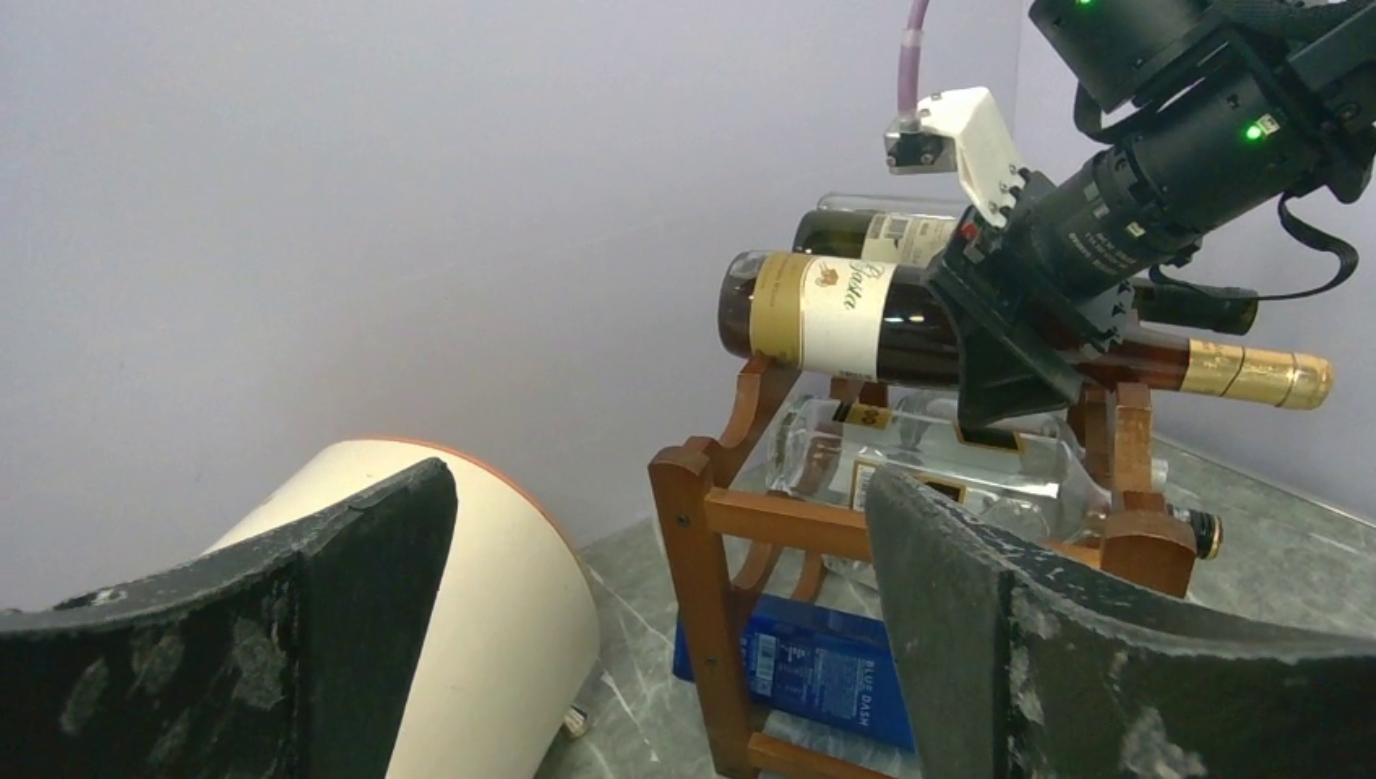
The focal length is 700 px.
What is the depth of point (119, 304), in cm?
47.0
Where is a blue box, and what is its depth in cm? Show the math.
Pixel: (815, 649)
Edge pixels: (819, 721), (853, 614)
Size in the image = sqrt((853 - 819)^2 + (721 - 614)^2) = 112 px
Physical size ≈ 7.2 cm
Depth = focal length * physical size / size in the image = 700 * 7.2 / 112 = 45.0 cm
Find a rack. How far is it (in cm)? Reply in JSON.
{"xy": [1144, 552], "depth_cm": 26.4}
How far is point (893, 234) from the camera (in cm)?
49.2
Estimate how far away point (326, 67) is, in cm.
47.9
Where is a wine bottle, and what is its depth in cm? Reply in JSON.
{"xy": [886, 236], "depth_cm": 49.2}
